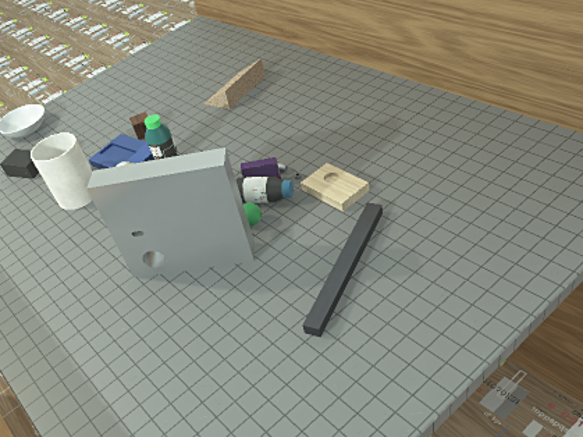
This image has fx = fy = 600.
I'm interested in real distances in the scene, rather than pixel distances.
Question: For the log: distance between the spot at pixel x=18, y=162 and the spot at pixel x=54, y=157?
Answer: 15.3 centimetres

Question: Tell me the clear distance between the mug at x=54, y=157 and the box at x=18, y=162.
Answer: 11.1 centimetres

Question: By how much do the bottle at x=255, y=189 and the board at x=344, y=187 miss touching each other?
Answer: 1.5 centimetres

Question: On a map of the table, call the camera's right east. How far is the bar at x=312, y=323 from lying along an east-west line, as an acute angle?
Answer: 66 degrees

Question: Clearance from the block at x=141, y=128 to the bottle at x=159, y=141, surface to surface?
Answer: 10.6 centimetres

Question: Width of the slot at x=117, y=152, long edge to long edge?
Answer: 3.9 centimetres

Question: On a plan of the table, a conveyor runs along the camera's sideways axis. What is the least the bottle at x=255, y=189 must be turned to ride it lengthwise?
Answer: 11 degrees

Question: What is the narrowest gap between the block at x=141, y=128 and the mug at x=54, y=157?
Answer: 12.6 centimetres

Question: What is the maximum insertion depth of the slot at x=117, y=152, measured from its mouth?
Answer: 0.6 centimetres

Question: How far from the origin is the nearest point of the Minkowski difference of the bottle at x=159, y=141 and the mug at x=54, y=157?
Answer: 12.3 centimetres

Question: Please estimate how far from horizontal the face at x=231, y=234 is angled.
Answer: 90 degrees

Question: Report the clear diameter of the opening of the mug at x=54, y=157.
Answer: 8.6 centimetres

